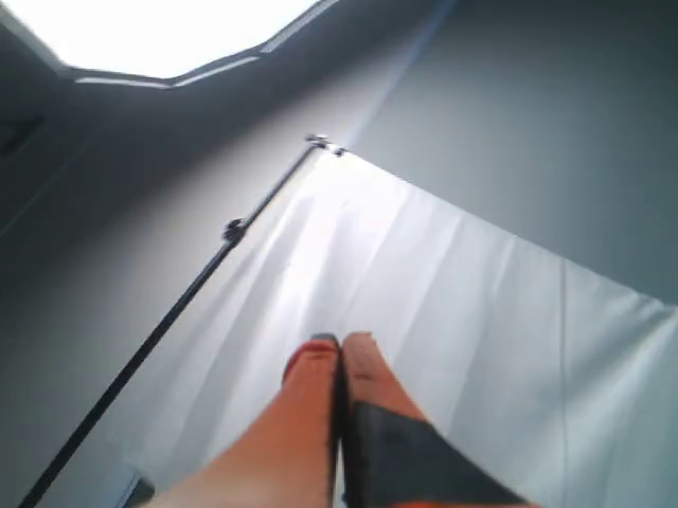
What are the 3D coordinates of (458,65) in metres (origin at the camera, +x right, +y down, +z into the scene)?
(0.311, -0.425, 1.348)

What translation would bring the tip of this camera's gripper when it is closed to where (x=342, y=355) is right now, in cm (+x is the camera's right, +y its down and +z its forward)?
(-0.1, -0.7, -1.7)

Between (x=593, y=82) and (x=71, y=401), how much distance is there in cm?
131.9

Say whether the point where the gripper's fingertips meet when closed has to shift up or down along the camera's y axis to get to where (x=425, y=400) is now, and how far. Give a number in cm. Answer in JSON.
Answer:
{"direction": "down", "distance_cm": 21.8}

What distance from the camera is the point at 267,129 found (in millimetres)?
1338

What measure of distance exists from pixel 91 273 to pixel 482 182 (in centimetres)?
88.7

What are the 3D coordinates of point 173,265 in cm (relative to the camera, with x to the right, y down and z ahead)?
(-35.8, 7.6, 113.9)

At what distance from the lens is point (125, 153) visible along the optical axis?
1.400 m

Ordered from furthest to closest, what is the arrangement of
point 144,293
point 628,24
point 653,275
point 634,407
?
point 628,24
point 144,293
point 653,275
point 634,407

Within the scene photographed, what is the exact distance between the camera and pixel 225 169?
50.58 inches

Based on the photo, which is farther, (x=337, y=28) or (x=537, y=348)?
(x=337, y=28)

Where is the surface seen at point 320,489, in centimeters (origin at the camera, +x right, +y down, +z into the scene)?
(-0.2, 3.0, 6.1)

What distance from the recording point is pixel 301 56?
1480 millimetres

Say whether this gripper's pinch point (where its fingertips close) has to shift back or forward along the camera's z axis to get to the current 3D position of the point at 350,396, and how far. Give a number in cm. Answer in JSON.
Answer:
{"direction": "back", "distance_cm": 2.8}

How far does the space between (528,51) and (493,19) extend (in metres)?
0.164

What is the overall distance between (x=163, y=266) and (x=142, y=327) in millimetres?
145

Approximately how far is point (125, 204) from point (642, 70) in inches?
50.17

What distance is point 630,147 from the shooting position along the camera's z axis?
3.638ft

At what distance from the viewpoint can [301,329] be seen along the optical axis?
2.768ft

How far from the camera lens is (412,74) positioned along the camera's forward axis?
135.3cm

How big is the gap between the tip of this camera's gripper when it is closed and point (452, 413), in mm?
697

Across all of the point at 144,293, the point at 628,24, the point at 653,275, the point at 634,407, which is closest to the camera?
the point at 634,407

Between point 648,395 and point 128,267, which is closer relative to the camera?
point 648,395

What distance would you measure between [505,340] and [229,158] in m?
0.810

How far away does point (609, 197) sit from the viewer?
104.7 cm

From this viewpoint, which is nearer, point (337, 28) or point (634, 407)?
point (634, 407)

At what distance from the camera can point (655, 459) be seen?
70.6 centimetres
